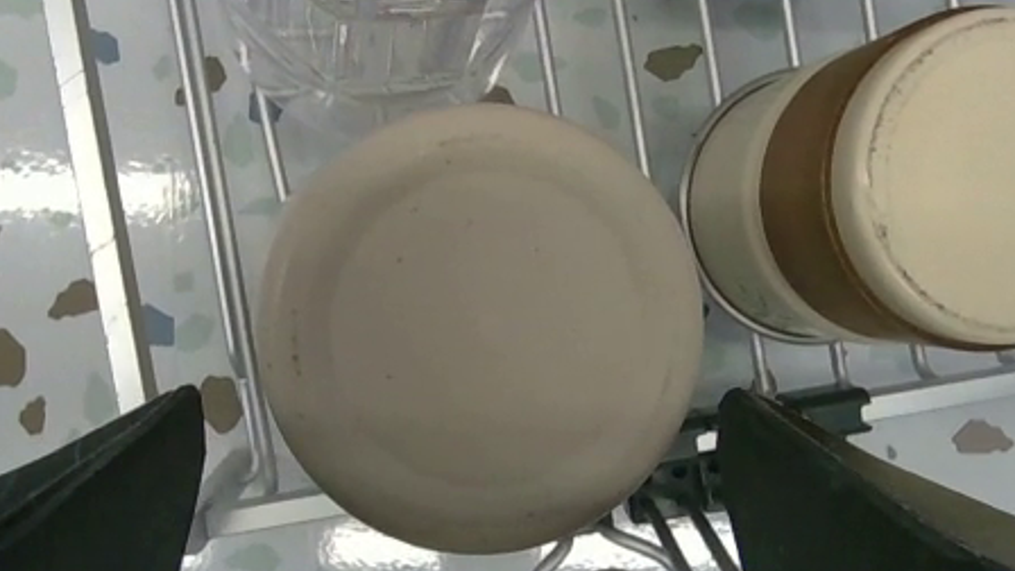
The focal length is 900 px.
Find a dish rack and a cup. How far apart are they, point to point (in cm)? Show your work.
Dish rack: pixel (848, 388), depth ~ 23.3 cm
Cup: pixel (950, 184), depth ~ 16.6 cm
Offset across the image ~ 4.5 cm
Depth offset = 23.3 - 16.6 = 6.7 cm
Straight-line distance = sqrt(offset across the image**2 + depth offset**2) = sqrt(4.5**2 + 6.7**2) = 8.1 cm
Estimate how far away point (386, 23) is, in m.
0.158
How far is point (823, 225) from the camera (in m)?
0.177
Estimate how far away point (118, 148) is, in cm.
28.5
